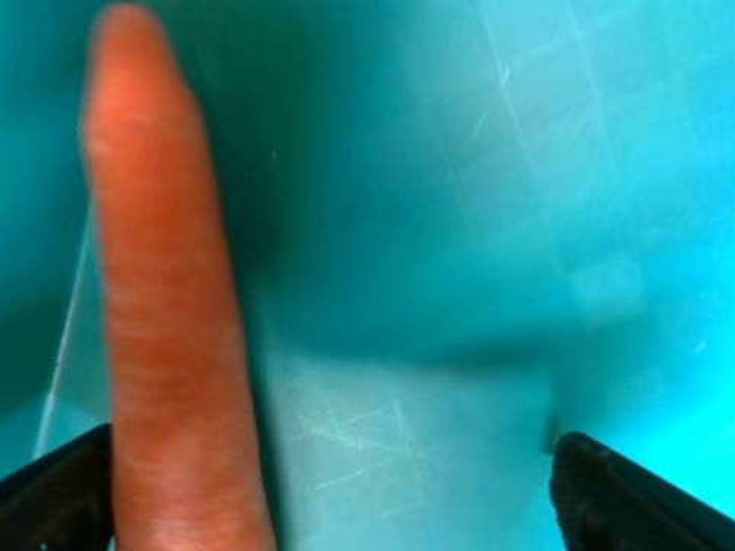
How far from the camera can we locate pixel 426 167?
8.4cm

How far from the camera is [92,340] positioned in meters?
0.09

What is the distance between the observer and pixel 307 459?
103 millimetres

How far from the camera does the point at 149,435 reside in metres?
0.07

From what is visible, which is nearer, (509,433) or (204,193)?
(204,193)

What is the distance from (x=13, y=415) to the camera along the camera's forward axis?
3.62 inches

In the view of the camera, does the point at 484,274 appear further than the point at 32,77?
Yes

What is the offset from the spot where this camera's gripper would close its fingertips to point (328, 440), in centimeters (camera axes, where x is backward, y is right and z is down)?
(-0.7, -0.2, 0.0)

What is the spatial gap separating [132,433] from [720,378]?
4.28 inches

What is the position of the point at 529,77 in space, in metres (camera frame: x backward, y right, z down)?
(-0.080, 0.026, -0.032)

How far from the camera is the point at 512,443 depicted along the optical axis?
4.07 inches

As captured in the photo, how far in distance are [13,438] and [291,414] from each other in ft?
0.18

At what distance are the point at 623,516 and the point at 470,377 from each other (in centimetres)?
3.3

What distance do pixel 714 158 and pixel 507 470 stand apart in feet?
0.23

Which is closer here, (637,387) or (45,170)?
(45,170)

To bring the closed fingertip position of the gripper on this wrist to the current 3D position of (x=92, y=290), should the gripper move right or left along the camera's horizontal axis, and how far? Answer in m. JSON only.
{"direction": "left", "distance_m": 0.044}

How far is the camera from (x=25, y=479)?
66 mm

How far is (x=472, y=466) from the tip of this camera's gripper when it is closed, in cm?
3.0

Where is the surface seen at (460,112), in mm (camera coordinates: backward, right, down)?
(-82, 15, -26)

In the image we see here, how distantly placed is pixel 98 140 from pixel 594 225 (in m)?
0.08

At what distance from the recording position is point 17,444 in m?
0.10

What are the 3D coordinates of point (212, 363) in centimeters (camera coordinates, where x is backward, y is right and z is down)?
(-7.6, -2.4, 1.4)

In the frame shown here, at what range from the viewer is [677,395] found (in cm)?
10.1

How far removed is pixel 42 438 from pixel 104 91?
2.92 inches
